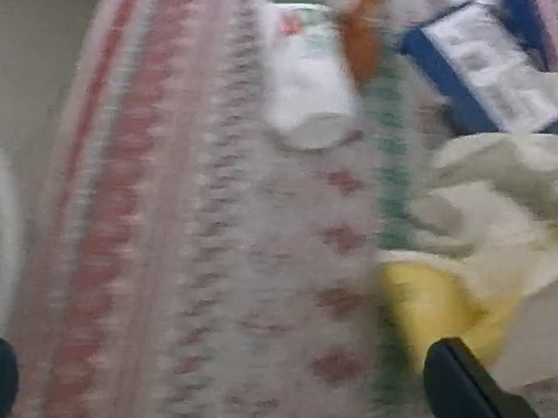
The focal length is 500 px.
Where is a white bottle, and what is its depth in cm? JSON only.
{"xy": [309, 79], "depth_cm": 19.7}
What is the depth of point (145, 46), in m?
0.235
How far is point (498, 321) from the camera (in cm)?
13.7
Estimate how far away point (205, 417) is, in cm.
16.5
